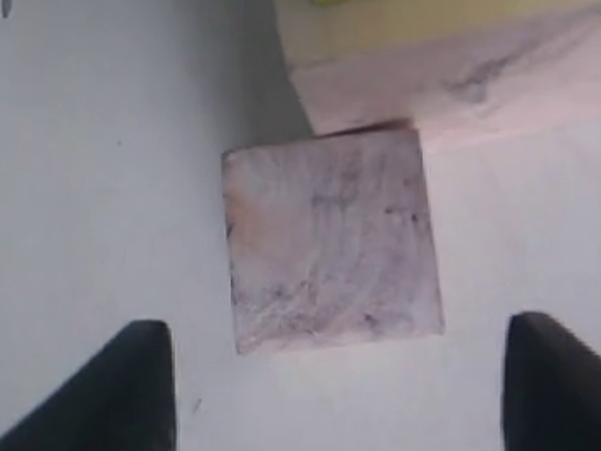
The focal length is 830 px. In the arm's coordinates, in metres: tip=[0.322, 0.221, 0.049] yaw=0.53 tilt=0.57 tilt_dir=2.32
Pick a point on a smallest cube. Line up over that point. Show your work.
Smallest cube: pixel (329, 226)
Where the gripper would land: (371, 354)
Offset right in the picture ≈ -0.005 m
Offset up in the picture ≈ 0.025 m
Picture right, in the arm's axes = (cos(yaw), sin(yaw)) = (cos(0.53), sin(0.53)) = (0.863, 0.506)
Picture up, in the arm's axes = (-sin(yaw), cos(yaw)) = (-0.506, 0.863)
Move = offset right · picture right + offset up · picture up = -0.005 · (0.863, 0.506) + 0.025 · (-0.506, 0.863) = (-0.017, 0.019) m
New position = tip + move = (0.322, 0.221) + (-0.017, 0.019) = (0.305, 0.240) m
Distance to move = √((-0.017)² + 0.019²) = 0.025 m
Lined up before moving (within 0.02 m)? 0.025 ≥ 0.02, so no
